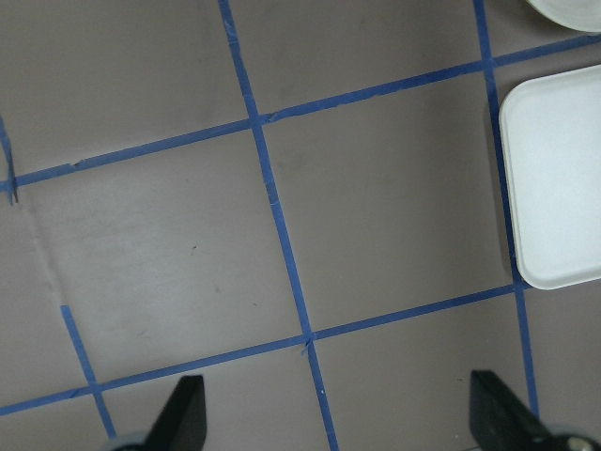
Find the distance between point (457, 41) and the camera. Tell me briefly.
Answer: It's 43.0 centimeters away.
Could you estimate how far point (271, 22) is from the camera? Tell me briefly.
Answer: Close to 42.0 centimeters.
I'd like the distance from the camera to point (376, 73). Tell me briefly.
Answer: 43.3 centimeters.
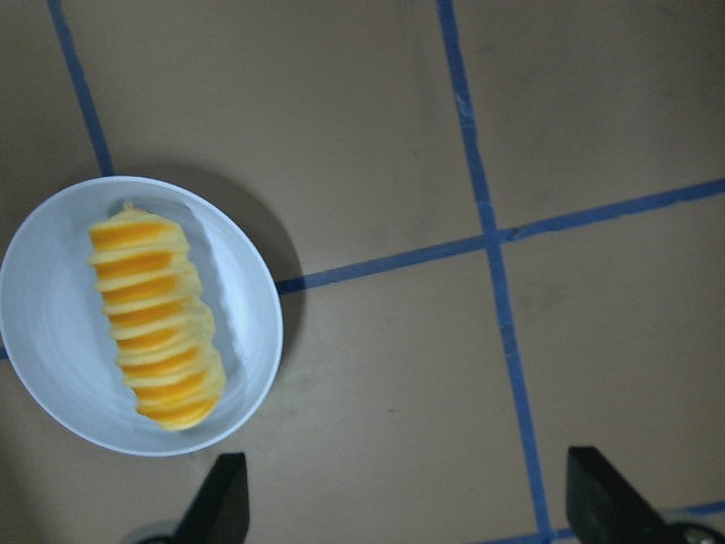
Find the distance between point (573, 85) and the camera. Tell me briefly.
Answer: It's 33.2 centimeters away.
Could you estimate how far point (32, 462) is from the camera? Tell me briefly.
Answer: Close to 41.8 centimeters.
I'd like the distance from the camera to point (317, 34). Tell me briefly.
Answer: 33.4 centimeters.
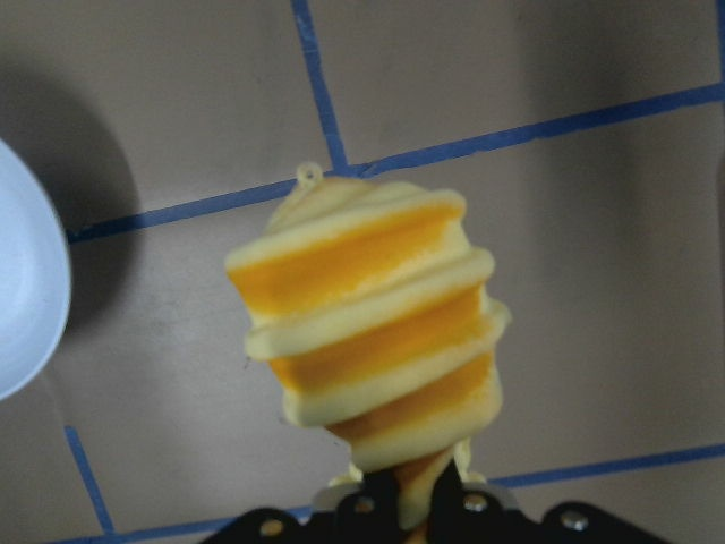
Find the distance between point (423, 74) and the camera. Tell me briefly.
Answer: It's 32.0 centimeters away.
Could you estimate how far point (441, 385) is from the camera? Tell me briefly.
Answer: Close to 11.3 centimeters.
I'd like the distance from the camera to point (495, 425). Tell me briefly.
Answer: 37.5 centimeters.
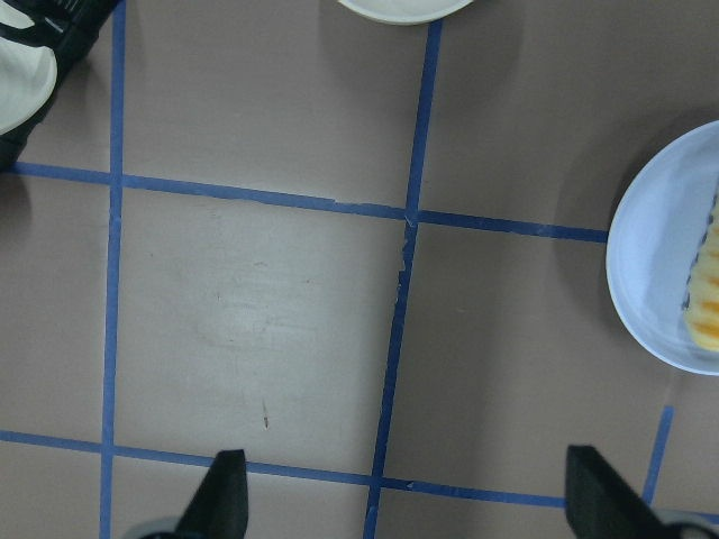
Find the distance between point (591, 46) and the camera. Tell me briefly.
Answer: It's 39.5 centimeters away.
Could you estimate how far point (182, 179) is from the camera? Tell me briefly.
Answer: Close to 42.3 centimeters.
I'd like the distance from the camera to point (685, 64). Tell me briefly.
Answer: 39.5 centimeters.
